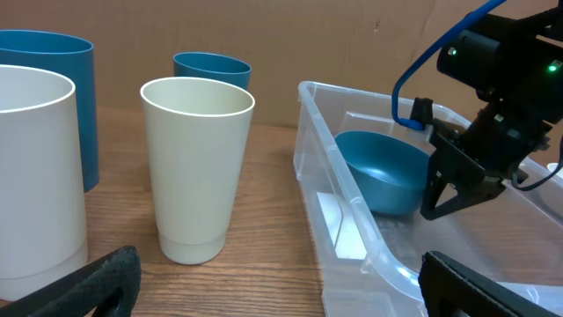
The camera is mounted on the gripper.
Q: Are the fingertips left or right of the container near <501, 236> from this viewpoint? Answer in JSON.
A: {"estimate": "left"}
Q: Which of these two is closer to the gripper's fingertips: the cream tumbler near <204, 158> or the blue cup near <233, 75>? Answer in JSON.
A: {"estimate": "cream tumbler"}
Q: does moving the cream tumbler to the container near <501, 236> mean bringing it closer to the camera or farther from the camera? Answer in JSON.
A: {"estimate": "farther"}
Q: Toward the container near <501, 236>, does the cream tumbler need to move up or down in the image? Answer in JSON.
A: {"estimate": "down"}
